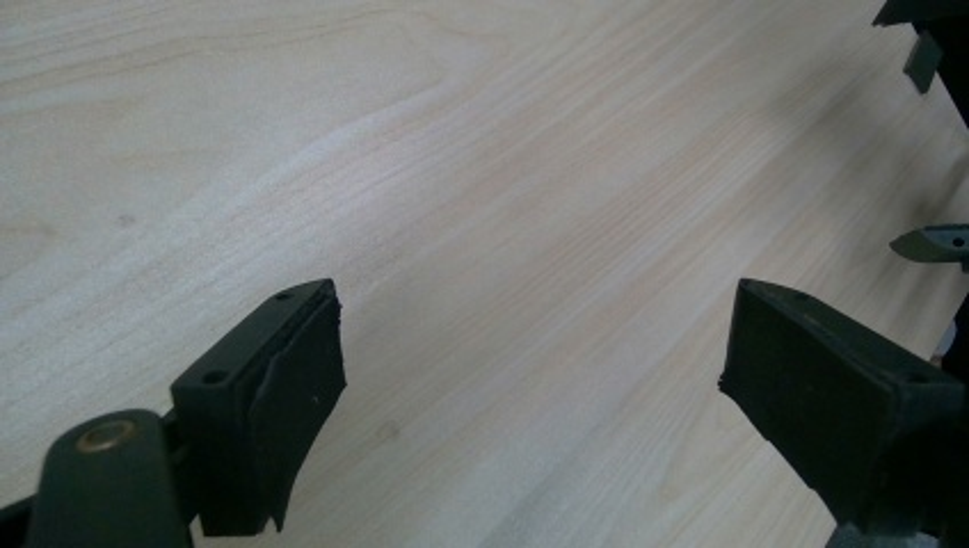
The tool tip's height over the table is 1.7 inches.
